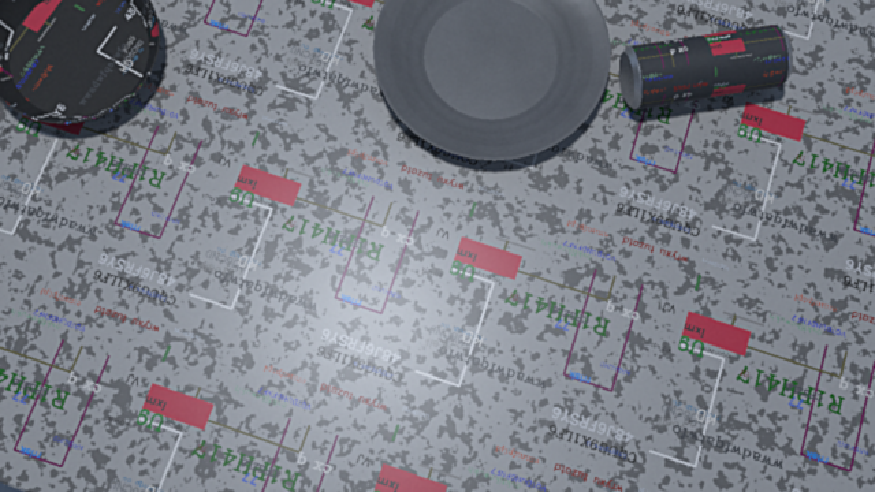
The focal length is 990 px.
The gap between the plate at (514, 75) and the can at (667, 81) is 8 millimetres.
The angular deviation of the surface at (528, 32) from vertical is 90 deg.
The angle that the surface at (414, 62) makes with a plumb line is 68 deg.
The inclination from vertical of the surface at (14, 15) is 38 deg.
